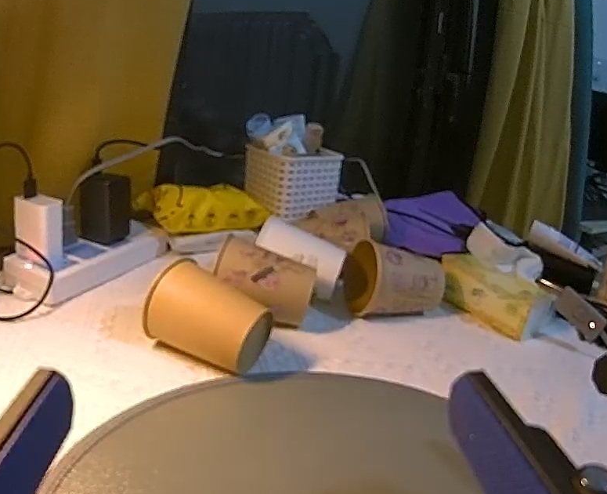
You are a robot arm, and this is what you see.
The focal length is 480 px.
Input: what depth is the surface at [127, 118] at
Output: roughly 46.3 cm
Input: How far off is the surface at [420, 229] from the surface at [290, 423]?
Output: roughly 40.2 cm
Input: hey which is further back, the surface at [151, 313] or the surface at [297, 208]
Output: the surface at [297, 208]
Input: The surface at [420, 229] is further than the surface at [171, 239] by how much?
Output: roughly 11.9 cm
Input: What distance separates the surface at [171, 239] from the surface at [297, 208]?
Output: roughly 16.4 cm
